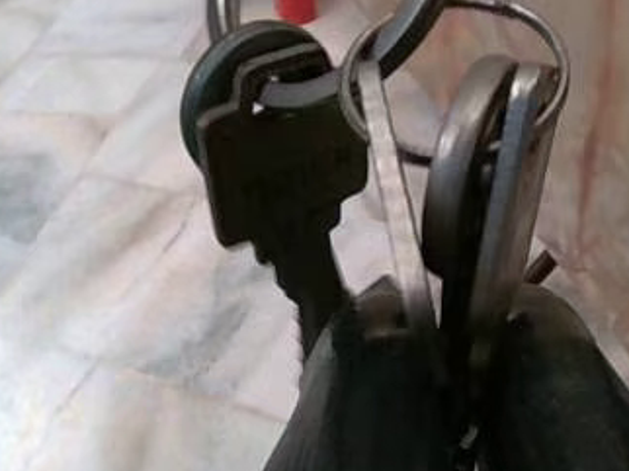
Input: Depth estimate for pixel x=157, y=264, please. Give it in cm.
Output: Approximately 110.6 cm
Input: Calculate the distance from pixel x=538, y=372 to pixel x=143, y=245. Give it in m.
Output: Approximately 1.095 m
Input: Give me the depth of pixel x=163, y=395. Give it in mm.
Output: Approximately 973 mm
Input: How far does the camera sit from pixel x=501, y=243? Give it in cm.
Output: Approximately 7.5 cm
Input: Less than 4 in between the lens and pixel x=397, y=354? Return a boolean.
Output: True
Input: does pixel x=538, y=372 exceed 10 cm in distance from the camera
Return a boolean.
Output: False
